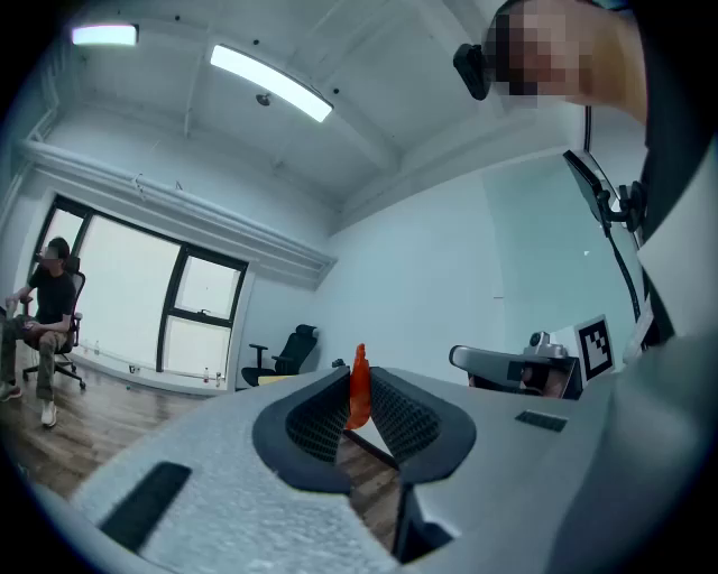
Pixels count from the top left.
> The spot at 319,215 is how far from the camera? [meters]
2.71 m
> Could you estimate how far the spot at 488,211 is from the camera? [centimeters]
102 cm
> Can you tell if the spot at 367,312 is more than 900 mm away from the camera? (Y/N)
Y
